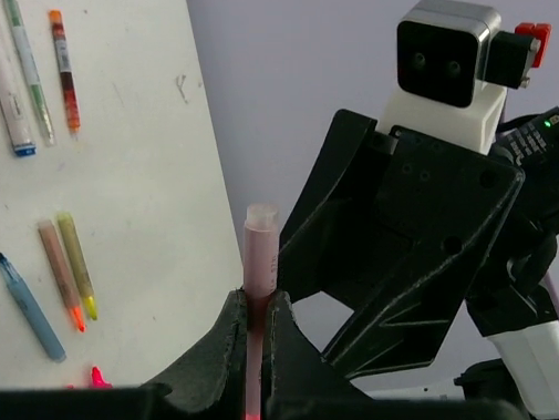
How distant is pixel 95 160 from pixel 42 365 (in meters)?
0.20

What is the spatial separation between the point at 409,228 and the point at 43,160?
0.33 metres

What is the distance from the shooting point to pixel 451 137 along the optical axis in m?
0.21

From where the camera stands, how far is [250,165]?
81.9 cm

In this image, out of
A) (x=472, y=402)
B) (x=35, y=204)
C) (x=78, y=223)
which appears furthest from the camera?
(x=78, y=223)

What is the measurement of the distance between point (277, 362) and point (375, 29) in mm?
737

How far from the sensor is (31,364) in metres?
0.34

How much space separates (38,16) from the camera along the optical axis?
0.40m

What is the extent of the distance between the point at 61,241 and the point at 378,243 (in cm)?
29.8

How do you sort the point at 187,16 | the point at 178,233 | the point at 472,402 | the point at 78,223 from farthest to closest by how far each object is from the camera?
the point at 187,16 → the point at 178,233 → the point at 78,223 → the point at 472,402

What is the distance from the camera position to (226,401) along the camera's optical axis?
6.1cm

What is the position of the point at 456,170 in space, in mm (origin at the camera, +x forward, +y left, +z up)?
(195, -81, 18)

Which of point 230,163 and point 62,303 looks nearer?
point 62,303

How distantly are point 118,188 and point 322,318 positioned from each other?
20.44 inches

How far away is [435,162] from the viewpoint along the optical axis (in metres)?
0.20

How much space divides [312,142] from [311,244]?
59.3 cm

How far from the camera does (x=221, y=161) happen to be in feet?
2.72

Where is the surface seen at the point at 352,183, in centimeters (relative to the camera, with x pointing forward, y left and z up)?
(21.9, -3.7, 1.3)

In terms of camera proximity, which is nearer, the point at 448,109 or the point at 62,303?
the point at 448,109

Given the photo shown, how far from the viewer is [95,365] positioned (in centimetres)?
40.8

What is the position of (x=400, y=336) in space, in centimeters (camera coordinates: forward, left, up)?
(19.8, -5.6, -5.9)

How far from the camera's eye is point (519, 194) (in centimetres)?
25.0
